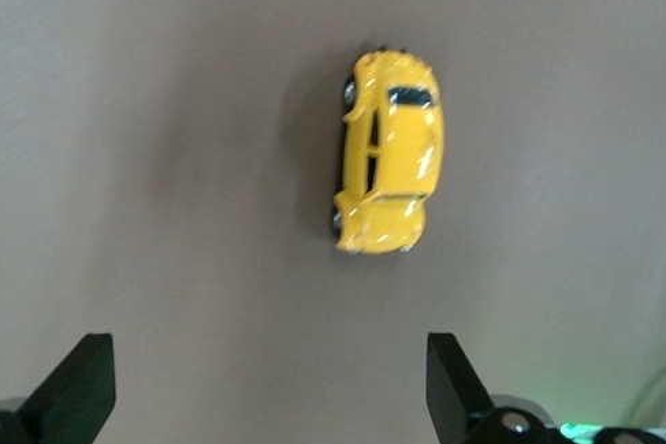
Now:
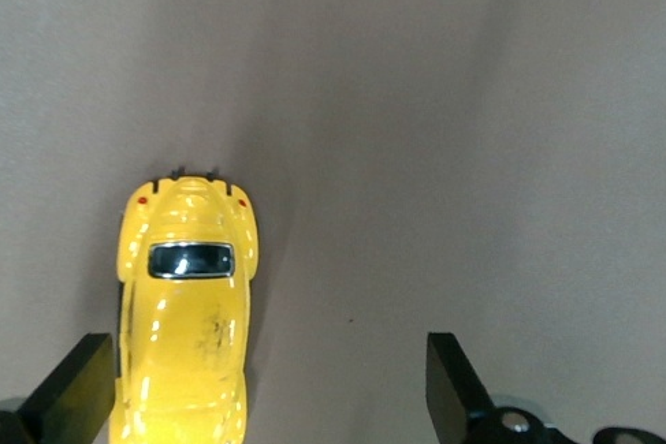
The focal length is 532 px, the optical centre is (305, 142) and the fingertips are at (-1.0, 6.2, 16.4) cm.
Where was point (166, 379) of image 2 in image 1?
[399, 171]
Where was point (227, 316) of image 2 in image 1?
[433, 133]
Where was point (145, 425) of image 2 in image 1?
[372, 208]
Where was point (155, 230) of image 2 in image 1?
[385, 78]
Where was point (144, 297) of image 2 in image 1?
[386, 118]
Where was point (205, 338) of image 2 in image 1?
[424, 144]
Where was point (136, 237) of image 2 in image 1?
[369, 85]
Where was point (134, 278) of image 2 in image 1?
[375, 107]
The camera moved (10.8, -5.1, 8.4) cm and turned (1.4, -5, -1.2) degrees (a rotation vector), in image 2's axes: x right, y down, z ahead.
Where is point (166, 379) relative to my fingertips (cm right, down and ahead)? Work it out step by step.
In image 1: (399, 171)
Lens distortion: small
Without the rotation = (399, 171) rotated by (-1.4, 5, 1.2) degrees = (447, 187)
Shift in x = 447 - 166 = 281 px
Pixels from centre = 447 - 305 = 142 px
Depth = (focal length * move right - pixels from centre * move ahead) / shift = (532 * 10.8 - 142 * 8.4) / 281 = (5745.6 - 1192.8) / 281 = 4552.8 / 281 = 16.2 cm
Right of the camera = (x - centre x) * depth / focal length = (166 - 305) * 16.2 / 532 = -4.2 cm
Down from the camera = (y - centre y) * depth / focal length = (379 - 142) * 16.2 / 532 = 7.2 cm
Offset = (right, down, depth) - fingertips = (-4.2, 7.2, 16.2) - (-1.0, 6.2, 16.4) = (-3.2, 1.0, -0.2) cm
Between the fingers? maybe
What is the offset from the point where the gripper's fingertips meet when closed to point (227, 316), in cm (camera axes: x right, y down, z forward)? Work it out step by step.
In image 1: (433, 133)
Lens distortion: small
Without the rotation = (433, 133) rotated by (-1.4, 5, 1.2) degrees = (483, 149)
Shift in x = 483 - 227 = 256 px
Pixels from centre = 483 - 305 = 178 px
Depth = (focal length * move right - pixels from centre * move ahead) / shift = (532 * 10.8 - 178 * 8.4) / 256 = (5745.6 - 1495.2) / 256 = 4250.4 / 256 = 16.6 cm
Right of the camera = (x - centre x) * depth / focal length = (227 - 305) * 16.6 / 532 = -2.4 cm
Down from the camera = (y - centre y) * depth / focal length = (316 - 142) * 16.6 / 532 = 5.4 cm
Offset = (right, down, depth) - fingertips = (-2.4, 5.4, 16.6) - (-1.0, 6.2, 16.4) = (-1.4, -0.8, 0.2) cm
Between the fingers? yes
